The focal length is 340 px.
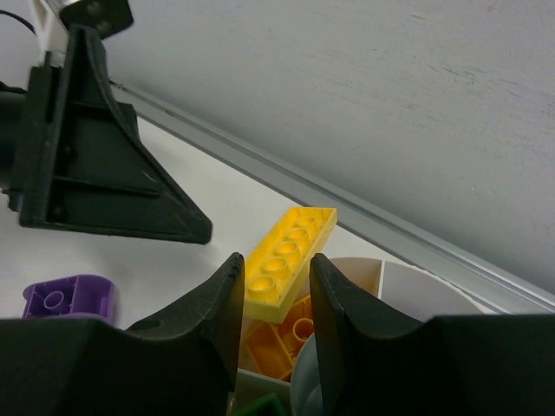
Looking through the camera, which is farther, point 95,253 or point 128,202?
point 95,253

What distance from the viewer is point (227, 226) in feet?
1.06

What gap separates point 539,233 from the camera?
28.0 centimetres

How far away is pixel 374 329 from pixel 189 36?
0.43 meters

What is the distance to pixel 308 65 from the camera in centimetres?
32.5

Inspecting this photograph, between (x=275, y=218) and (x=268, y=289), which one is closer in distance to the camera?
(x=268, y=289)

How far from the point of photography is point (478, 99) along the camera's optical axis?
248 millimetres

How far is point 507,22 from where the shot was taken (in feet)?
0.69

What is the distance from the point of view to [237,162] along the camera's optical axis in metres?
0.40

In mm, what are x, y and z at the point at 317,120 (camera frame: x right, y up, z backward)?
(38, 96, -361)

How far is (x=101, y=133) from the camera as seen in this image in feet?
0.56

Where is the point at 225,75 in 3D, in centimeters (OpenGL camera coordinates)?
(-6.9, 16.3, -41.1)

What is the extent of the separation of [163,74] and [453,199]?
419 millimetres

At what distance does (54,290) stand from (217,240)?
13.0cm

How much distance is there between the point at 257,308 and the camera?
145 mm

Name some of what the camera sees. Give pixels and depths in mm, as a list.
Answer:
- long yellow brick [288,260]: 165 mm

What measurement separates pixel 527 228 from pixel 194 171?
0.32 meters

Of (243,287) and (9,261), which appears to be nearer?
(243,287)
